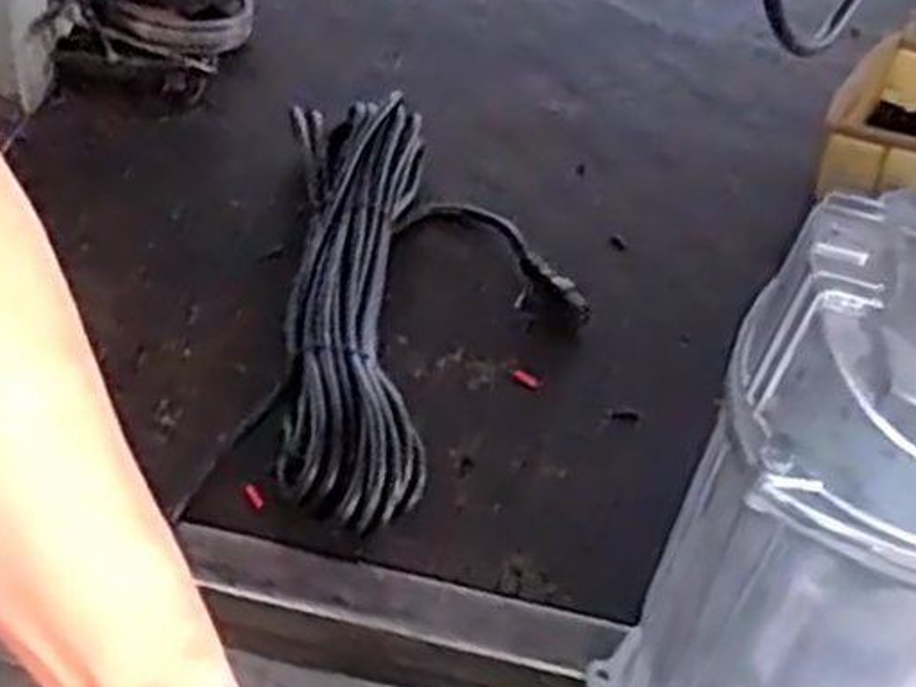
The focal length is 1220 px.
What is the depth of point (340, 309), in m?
0.726
